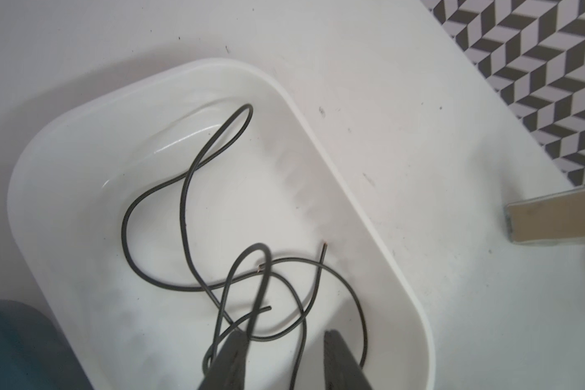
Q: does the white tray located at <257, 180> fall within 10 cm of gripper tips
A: no
